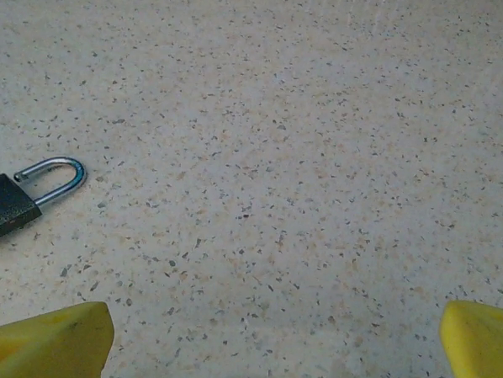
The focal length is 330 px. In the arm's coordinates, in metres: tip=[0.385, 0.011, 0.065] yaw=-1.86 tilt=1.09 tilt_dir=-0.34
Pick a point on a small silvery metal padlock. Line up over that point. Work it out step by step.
Small silvery metal padlock: pixel (19, 210)
Going straight down, the gripper lands at: (263, 356)
Offset right in the image ≈ -0.116 m
Offset up in the image ≈ 0.060 m
Image right, in the arm's axes = (cos(yaw), sin(yaw)) = (cos(-1.86), sin(-1.86)) = (-0.285, -0.958)
Image up, in the arm's axes = (-sin(yaw), cos(yaw)) = (0.958, -0.285)
Move = offset right × image right + offset up × image up = -0.116 × (-0.285, -0.958) + 0.060 × (0.958, -0.285) = (0.091, 0.094) m
Goal = tip + move = (0.385, 0.011) + (0.091, 0.094) = (0.476, 0.105) m
Distance to move = √(0.091² + 0.094²) = 0.131 m
Lined up already (within 0.02 m)? 0.131 ≥ 0.02, so no
